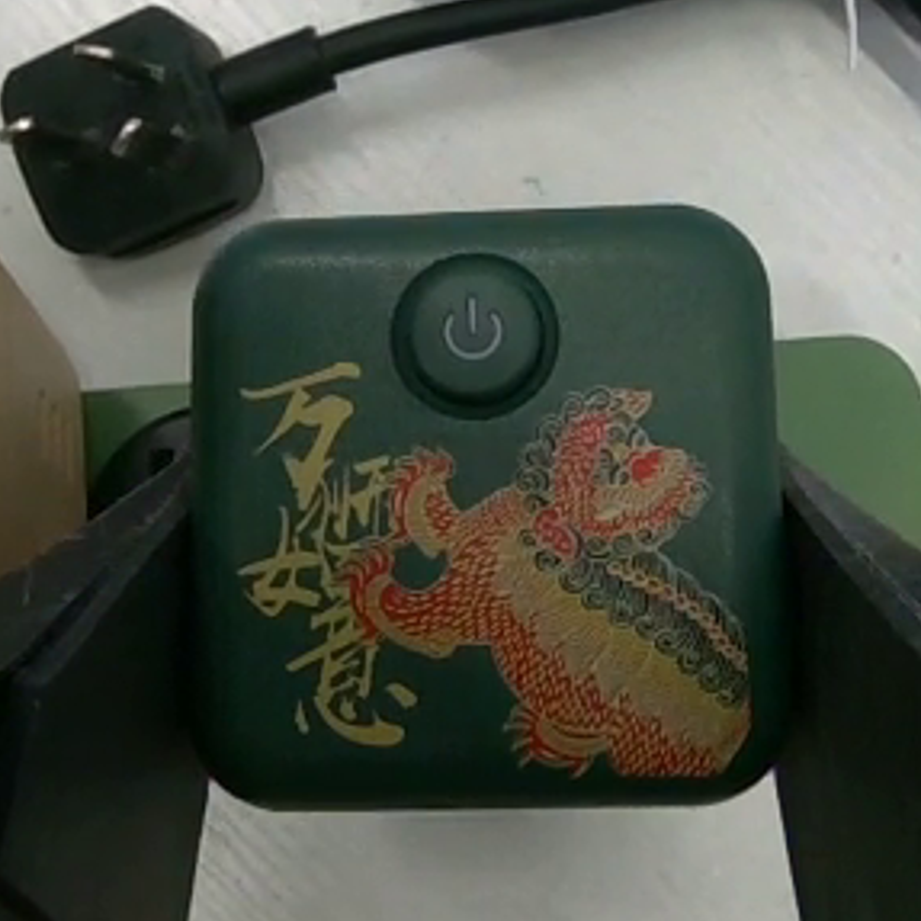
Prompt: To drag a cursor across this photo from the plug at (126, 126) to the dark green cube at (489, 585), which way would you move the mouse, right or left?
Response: right

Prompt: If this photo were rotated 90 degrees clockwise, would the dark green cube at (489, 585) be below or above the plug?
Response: below

